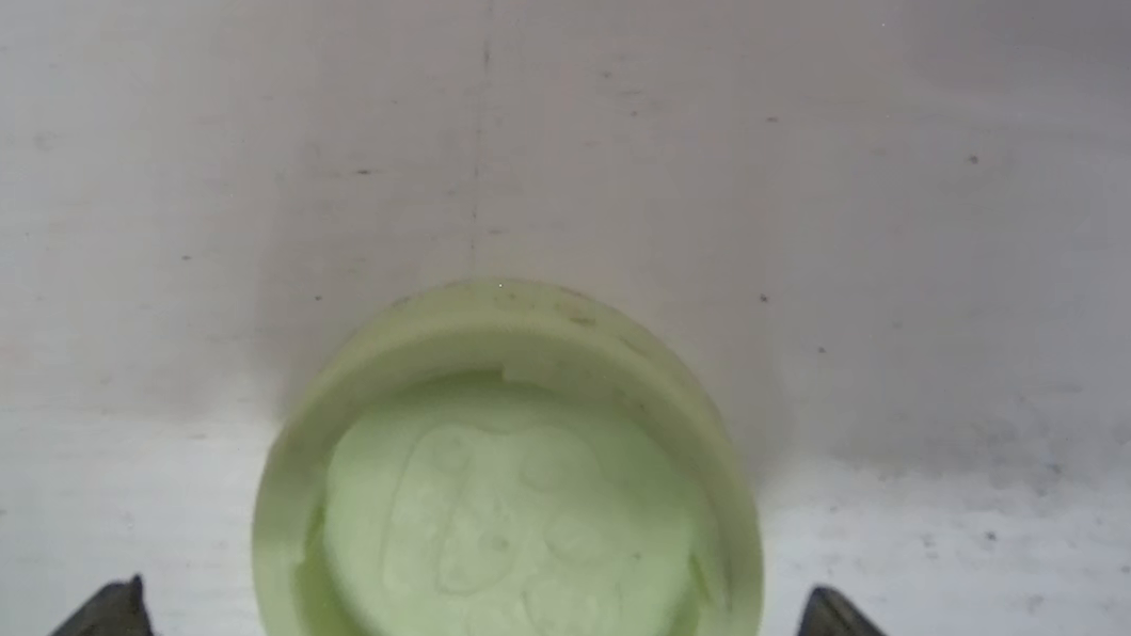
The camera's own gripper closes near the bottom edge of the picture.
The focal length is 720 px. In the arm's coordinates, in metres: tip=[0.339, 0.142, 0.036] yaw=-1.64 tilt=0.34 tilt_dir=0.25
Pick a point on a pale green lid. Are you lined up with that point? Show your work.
Pale green lid: at (509, 549)
Going straight down, the gripper lands at: (486, 528)
Error right in the image ≈ 0.004 m
Error up in the image ≈ -0.004 m
Image right, in the arm's axes = (cos(yaw), sin(yaw)) = (cos(-1.64), sin(-1.64)) = (-0.069, -0.998)
Image up, in the arm's axes = (-sin(yaw), cos(yaw)) = (0.998, -0.069)
Move = error right × image right + error up × image up = 0.004 × (-0.069, -0.998) + (-0.004) × (0.998, -0.069) = (-0.004, -0.004) m
New position = tip + move = (0.339, 0.142) + (-0.004, -0.004) = (0.335, 0.138) m
Length of the move = √((-0.004)² + (-0.004)²) = 0.006 m
Lined up (within 0.02 m)? 0.006 < 0.02, so yes
